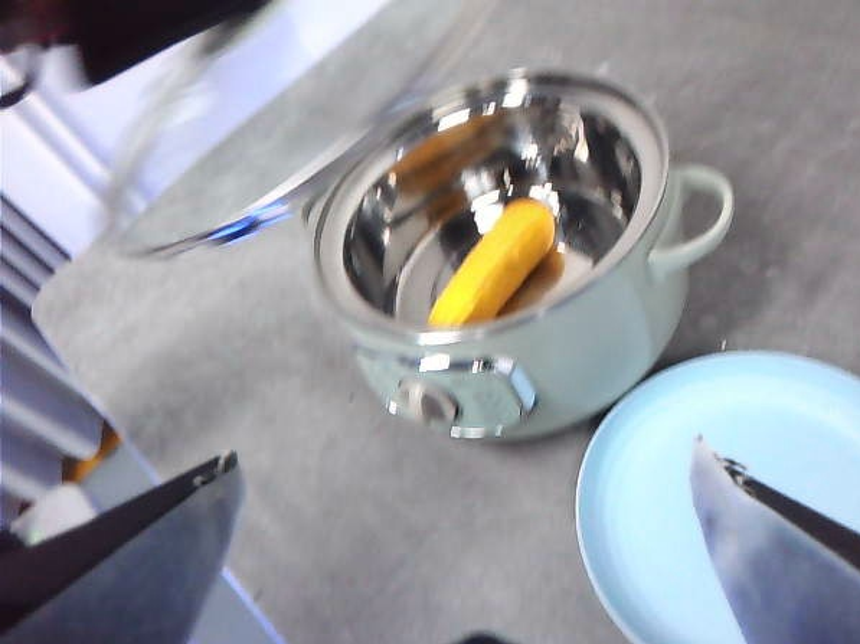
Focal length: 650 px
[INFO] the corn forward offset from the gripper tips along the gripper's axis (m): 0.317
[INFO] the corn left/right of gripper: right
